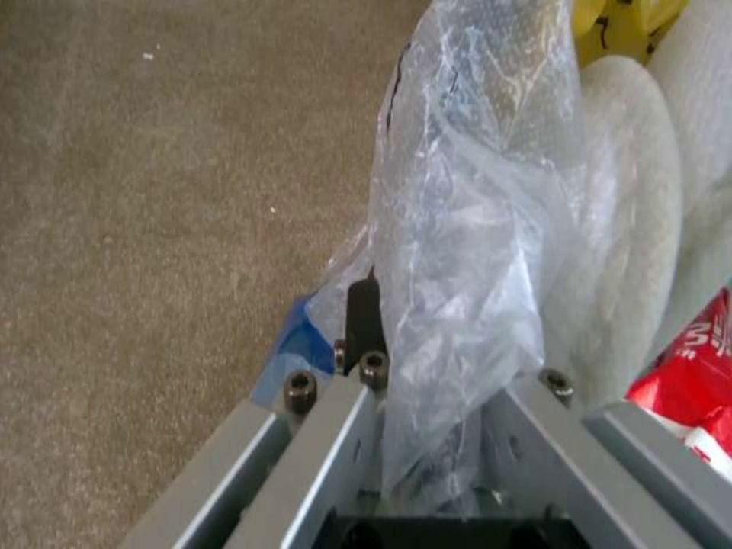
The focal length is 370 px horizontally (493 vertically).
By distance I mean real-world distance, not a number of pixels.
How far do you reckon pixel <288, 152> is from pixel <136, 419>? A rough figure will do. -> 275 mm
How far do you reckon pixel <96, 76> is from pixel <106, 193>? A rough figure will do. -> 142 mm
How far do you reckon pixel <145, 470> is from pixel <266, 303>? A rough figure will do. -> 145 mm
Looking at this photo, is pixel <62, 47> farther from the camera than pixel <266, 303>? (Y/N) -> Y
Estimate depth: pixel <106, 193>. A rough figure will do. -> 378 mm
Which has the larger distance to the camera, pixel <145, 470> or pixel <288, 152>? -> pixel <288, 152>
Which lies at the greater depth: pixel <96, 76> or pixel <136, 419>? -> pixel <96, 76>
